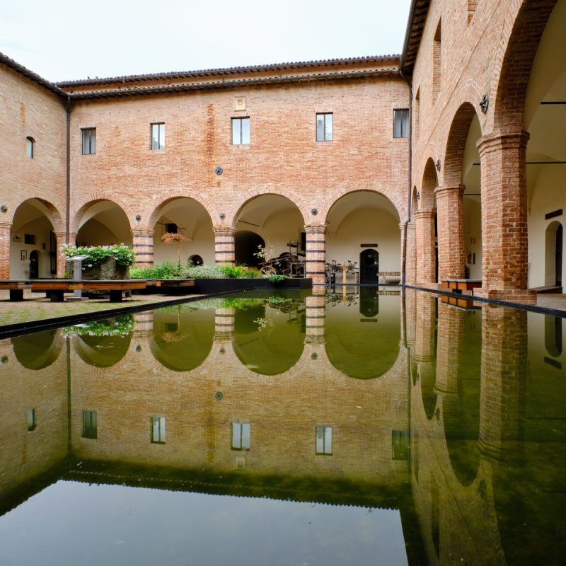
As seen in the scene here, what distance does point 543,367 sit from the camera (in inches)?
123

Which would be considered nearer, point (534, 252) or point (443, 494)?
point (443, 494)

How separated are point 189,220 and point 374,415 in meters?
23.6

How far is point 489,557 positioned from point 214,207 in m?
18.5

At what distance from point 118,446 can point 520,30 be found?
25.9 feet

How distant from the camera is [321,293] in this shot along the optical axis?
14.5 m

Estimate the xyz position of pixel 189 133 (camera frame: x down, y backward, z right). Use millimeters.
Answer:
(-7021, -18891, -4366)

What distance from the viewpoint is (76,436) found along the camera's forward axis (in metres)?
2.04

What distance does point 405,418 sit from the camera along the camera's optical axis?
2.15 meters

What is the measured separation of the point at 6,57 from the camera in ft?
52.1

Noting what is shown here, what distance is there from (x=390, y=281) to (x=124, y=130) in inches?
646

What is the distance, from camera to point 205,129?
18797 mm

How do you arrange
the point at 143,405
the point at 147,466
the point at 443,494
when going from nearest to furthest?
the point at 443,494, the point at 147,466, the point at 143,405

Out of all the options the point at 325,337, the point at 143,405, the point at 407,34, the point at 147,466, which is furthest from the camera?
the point at 407,34

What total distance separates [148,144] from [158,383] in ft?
61.4

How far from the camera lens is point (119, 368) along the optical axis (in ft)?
10.9

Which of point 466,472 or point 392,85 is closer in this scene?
point 466,472

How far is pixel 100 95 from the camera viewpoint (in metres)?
19.1

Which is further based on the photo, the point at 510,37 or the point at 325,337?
the point at 510,37

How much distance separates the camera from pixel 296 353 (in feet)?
12.5

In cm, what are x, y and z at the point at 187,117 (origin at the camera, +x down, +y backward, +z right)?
(-779, -1889, -450)

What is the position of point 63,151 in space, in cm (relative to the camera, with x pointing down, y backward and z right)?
(-641, -1955, -1067)

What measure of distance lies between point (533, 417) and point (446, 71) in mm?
11438
